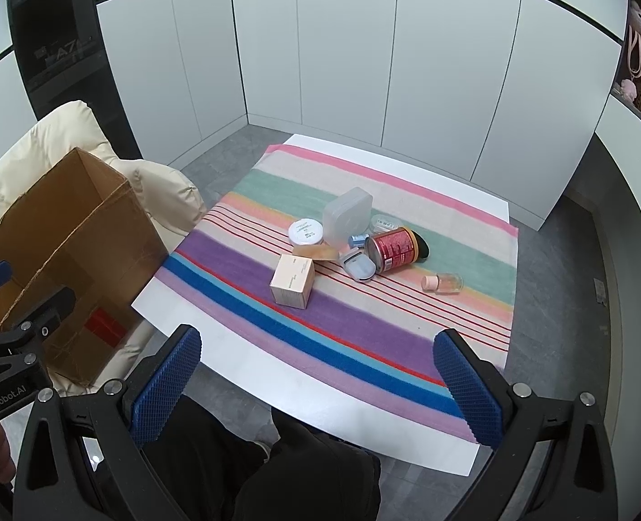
What is the depth value of the spot at pixel (103, 98)?
Answer: It's 738 mm away.
Checking: how far is the spot at pixel (366, 350) from my camera right now?
Answer: 344 mm, roughly.
Give the 3D distance separating the spot at pixel (463, 210) and the spot at pixel (490, 103).
Answer: 721 mm or so.
Find the depth of the spot at pixel (206, 392).
Answer: 711 mm.
Out of the spot at pixel (490, 103) and the spot at pixel (311, 238), which one is the farther away?
Answer: The farther one is the spot at pixel (490, 103).
Figure out whether the spot at pixel (463, 210) or the spot at pixel (226, 182) is nearer the camera.
Answer: the spot at pixel (463, 210)
